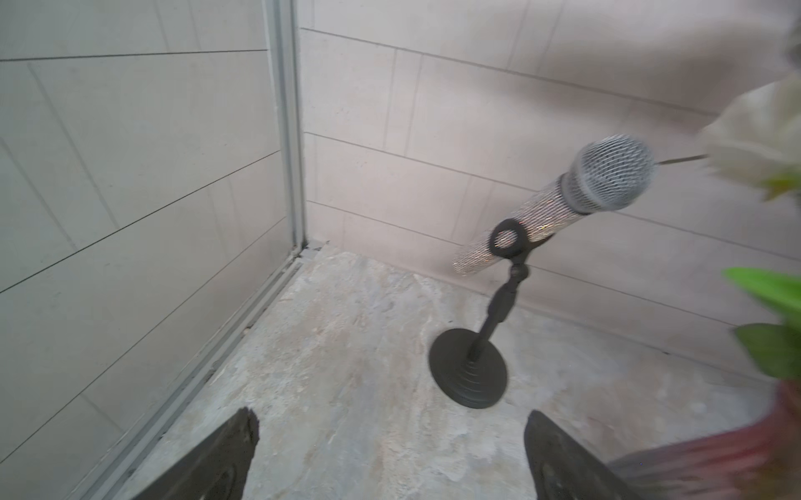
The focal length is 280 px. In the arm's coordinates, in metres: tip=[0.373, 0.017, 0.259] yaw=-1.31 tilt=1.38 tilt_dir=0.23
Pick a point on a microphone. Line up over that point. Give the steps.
Microphone: pixel (606, 178)
Spot straight below the gripper: below the picture
Gap right in the picture ≈ 0.149 m
Gap up in the picture ≈ 0.147 m
Picture right, in the arm's axes = (cos(yaw), sin(yaw)) = (cos(-1.31), sin(-1.31)) = (0.258, -0.966)
Picture up, in the arm's axes = (-sin(yaw), cos(yaw)) = (0.966, 0.258)
Move = gap right · picture right + gap up · picture up = 0.149 · (0.258, -0.966) + 0.147 · (0.966, 0.258) = (0.180, -0.106) m
Target = tip + move = (0.373, 0.017) + (0.180, -0.106) = (0.553, -0.089) m
Distance to move = √(0.180² + (-0.106)²) = 0.209 m
Already lined up (within 0.02 m)? 0.209 ≥ 0.02, so no
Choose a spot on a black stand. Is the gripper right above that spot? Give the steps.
Black stand: pixel (468, 368)
Spot straight below the gripper: below the picture
Gap right in the picture ≈ 0.144 m
Gap up in the picture ≈ 0.176 m
Picture right, in the arm's axes = (cos(yaw), sin(yaw)) = (cos(-1.31), sin(-1.31)) = (0.258, -0.966)
Picture up, in the arm's axes = (-sin(yaw), cos(yaw)) = (0.966, 0.258)
Move = gap right · picture right + gap up · picture up = 0.144 · (0.258, -0.966) + 0.176 · (0.966, 0.258) = (0.207, -0.094) m
Target = tip + move = (0.373, 0.017) + (0.207, -0.094) = (0.580, -0.077) m
Distance to move = √(0.207² + (-0.094)²) = 0.227 m
Lined up (within 0.02 m)? 0.227 ≥ 0.02, so no
